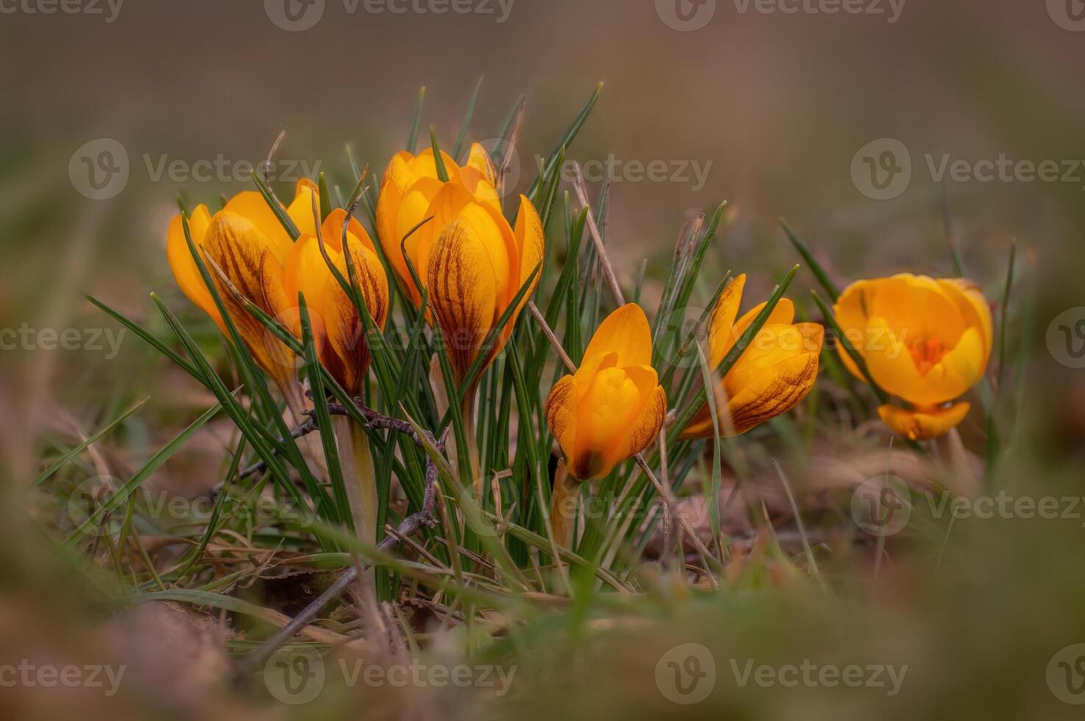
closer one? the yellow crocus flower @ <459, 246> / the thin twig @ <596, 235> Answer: Looking at the yellow crocus flower @ <459, 246> and the thin twig @ <596, 235>, what sits nearer the lens is the yellow crocus flower.
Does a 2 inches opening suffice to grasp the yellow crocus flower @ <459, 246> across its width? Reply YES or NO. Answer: YES
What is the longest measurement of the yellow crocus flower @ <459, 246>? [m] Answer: The estimate for the length of the yellow crocus flower @ <459, 246> is 0.040 metres.
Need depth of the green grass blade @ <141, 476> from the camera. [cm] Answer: The green grass blade @ <141, 476> appears at a camera distance of 27.1 centimetres.
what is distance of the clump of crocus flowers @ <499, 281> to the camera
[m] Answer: The depth of the clump of crocus flowers @ <499, 281> is 0.243 metres.
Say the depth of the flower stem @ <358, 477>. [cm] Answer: Relative to the camera, the flower stem @ <358, 477> sits at a depth of 25.7 centimetres.
